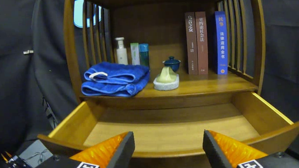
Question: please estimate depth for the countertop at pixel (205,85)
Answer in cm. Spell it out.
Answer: forty centimetres

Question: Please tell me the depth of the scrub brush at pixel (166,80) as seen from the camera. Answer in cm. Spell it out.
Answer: forty centimetres

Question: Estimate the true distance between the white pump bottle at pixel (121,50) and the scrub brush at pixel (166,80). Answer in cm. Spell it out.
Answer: twenty-eight centimetres

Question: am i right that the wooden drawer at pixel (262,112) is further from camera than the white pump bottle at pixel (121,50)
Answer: no

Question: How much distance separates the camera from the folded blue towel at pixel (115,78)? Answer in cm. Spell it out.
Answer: forty centimetres

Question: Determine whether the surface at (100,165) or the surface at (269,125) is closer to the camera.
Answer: the surface at (100,165)

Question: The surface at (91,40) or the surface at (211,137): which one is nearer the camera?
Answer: the surface at (211,137)

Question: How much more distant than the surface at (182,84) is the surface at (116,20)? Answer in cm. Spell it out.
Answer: twenty-one centimetres

